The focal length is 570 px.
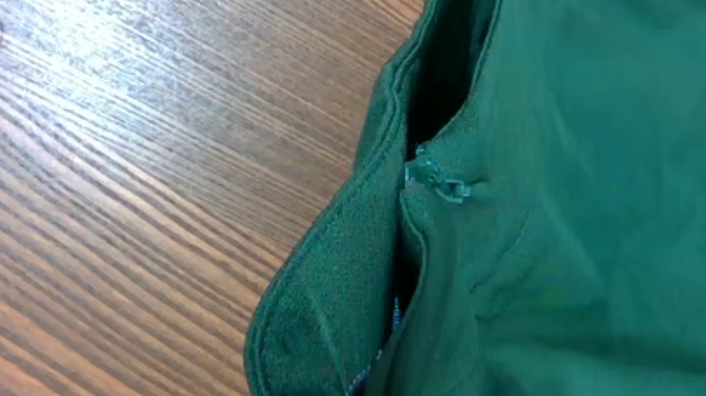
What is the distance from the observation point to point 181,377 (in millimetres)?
246

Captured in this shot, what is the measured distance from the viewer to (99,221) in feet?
0.800

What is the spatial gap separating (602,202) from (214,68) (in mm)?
191

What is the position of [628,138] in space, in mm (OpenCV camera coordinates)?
(133, -29, 271)

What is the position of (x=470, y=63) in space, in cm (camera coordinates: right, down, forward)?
(5.4, -6.1, 25.9)

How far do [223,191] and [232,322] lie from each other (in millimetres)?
58

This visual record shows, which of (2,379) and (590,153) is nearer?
(2,379)

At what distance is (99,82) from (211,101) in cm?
4.7

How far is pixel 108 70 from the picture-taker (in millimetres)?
248

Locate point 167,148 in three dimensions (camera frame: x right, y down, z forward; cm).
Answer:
(-8.1, -2.1, 25.0)

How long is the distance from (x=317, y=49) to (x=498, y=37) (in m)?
0.082

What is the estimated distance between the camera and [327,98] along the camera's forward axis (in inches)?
10.32

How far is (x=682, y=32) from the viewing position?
27.7 centimetres

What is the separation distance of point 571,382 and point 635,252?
7.1 cm

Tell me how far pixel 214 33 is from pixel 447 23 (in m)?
0.105

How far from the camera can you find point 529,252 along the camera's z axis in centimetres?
25.9

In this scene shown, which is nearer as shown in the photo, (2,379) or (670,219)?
(2,379)

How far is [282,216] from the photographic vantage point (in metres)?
0.256

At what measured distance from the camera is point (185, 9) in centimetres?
25.4

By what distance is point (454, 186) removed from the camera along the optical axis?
24.8cm
